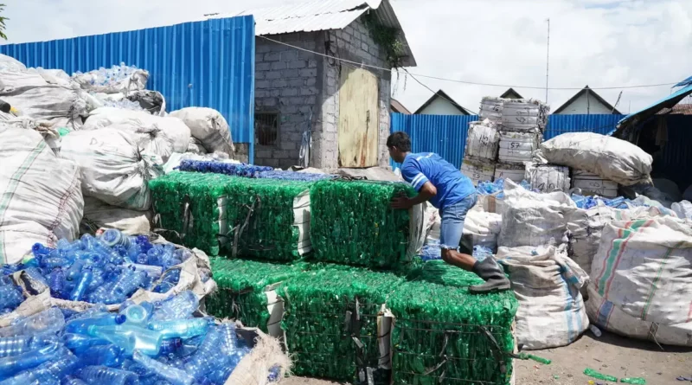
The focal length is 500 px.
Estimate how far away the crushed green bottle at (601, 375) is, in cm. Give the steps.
Endpoints: (583, 370), (617, 381)
Real size ≈ 26.9 cm
Size in the image = √((617 − 583)² + (381 − 370)²) = 36 px
Depth = focal length × real size ÷ size in the image = 500 × 26.9 ÷ 36 = 373.6 cm
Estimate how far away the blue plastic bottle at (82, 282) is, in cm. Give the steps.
Endpoints: (91, 269), (73, 300)
Real size ≈ 22.2 cm
Size in the image = √((91 − 73)² + (300 − 269)²) = 36 px
Depth = focal length × real size ÷ size in the image = 500 × 22.2 ÷ 36 = 308.3 cm
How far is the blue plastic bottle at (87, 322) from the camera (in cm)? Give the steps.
Endpoints: (65, 329), (126, 319)
Real size ≈ 32.2 cm
Size in the image = √((126 − 65)² + (329 − 319)²) = 62 px
Depth = focal length × real size ÷ size in the image = 500 × 32.2 ÷ 62 = 259.7 cm
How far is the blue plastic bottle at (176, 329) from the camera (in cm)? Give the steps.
Endpoints: (148, 327), (213, 322)
Real size ≈ 36.2 cm
Size in the image = √((213 − 148)² + (327 − 322)²) = 65 px
Depth = focal length × real size ÷ size in the image = 500 × 36.2 ÷ 65 = 278.5 cm
